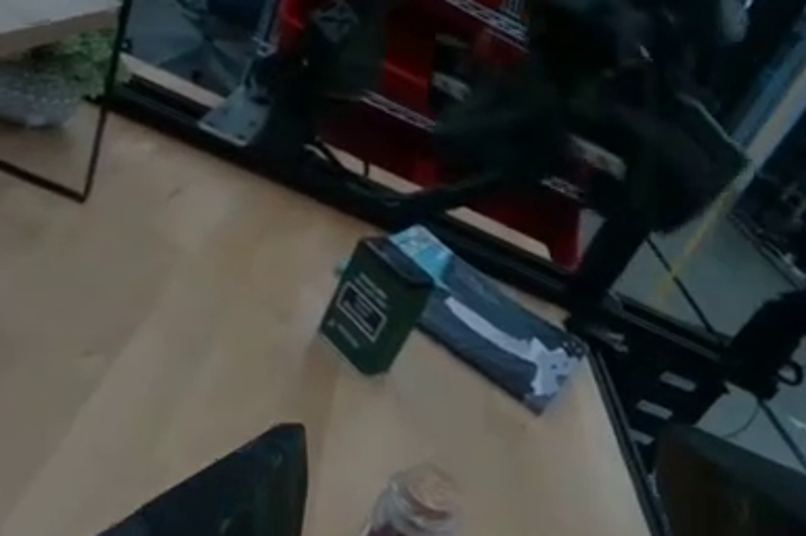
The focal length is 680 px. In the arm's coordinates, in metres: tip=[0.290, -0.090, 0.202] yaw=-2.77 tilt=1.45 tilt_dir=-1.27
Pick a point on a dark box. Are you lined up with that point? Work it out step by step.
Dark box: at (373, 308)
Where the gripper would land if lowered vertically: below the picture
Gap right in the picture ≈ 0.020 m
Gap up in the picture ≈ 0.337 m
Picture right, in the arm's axes = (cos(yaw), sin(yaw)) = (cos(-2.77), sin(-2.77)) = (-0.932, -0.363)
Picture up, in the arm's axes = (-sin(yaw), cos(yaw)) = (0.363, -0.932)
Move = gap right × picture right + gap up × picture up = 0.020 × (-0.932, -0.363) + 0.337 × (0.363, -0.932) = (0.104, -0.321) m
Target = tip + move = (0.290, -0.090) + (0.104, -0.321) = (0.394, -0.411) m
Distance to move = √(0.104² + (-0.321)²) = 0.337 m
Lined up (within 0.02 m)? 0.337 ≥ 0.02, so no
